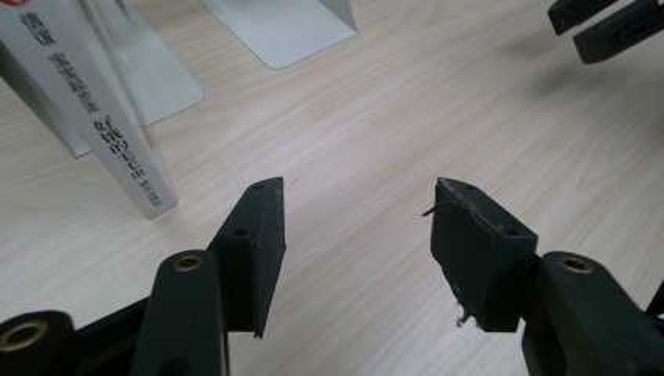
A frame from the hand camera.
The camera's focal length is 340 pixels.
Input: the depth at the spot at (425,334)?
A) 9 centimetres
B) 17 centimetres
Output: B)
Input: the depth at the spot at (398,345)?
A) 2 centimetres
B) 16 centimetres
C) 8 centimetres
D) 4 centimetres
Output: B)
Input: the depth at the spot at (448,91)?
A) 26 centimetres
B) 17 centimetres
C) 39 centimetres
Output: A)
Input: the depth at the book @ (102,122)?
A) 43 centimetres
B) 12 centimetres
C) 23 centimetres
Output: B)
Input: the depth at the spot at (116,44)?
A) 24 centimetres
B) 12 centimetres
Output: A)
